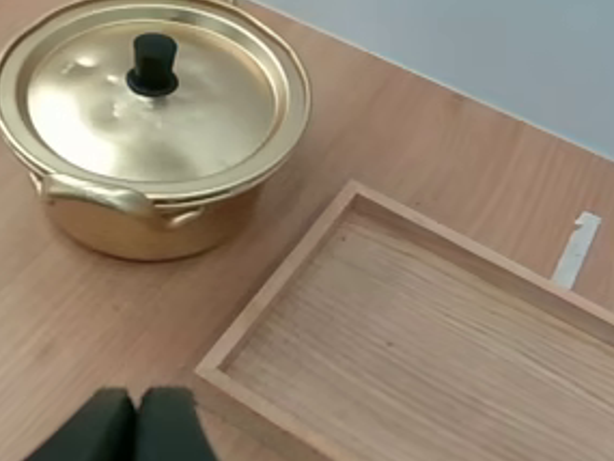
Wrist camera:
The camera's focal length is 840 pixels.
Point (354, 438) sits 39 cm from the camera.
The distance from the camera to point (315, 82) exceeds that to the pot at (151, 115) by 16 cm.
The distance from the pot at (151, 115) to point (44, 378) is 14 cm.
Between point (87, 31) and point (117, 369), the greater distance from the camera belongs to point (87, 31).
